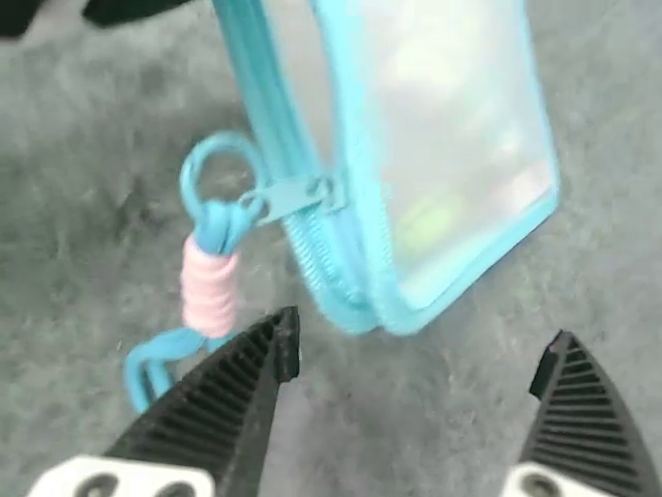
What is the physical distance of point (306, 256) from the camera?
14.3 centimetres

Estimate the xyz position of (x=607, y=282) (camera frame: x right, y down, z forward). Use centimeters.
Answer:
(17.1, 2.1, 30.0)

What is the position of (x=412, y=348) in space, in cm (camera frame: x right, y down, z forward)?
(3.7, 5.2, 24.4)

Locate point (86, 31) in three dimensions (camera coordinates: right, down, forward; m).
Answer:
(-0.113, -0.097, 0.208)

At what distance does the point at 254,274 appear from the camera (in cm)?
22.0

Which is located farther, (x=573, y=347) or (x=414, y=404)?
(x=414, y=404)

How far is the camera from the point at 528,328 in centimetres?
27.2

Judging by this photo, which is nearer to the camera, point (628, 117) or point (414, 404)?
point (414, 404)

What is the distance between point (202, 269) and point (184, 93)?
0.412 ft

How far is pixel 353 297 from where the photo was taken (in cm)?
14.8

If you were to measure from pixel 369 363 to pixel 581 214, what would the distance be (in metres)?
0.173

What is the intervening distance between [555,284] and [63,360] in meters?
0.262

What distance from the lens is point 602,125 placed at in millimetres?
317

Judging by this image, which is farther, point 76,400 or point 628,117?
point 628,117

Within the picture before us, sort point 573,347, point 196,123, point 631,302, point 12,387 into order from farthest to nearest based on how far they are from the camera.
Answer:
point 631,302 > point 196,123 > point 12,387 > point 573,347

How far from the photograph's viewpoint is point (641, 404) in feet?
0.971

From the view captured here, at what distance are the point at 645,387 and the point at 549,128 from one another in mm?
177

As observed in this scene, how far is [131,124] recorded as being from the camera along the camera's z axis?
0.210 m

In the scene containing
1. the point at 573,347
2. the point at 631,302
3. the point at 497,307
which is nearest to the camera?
the point at 573,347

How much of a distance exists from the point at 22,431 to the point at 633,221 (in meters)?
0.360

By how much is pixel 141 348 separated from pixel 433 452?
15.3 centimetres

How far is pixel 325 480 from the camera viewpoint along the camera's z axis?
21.9 centimetres

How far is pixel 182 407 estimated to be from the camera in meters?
0.090
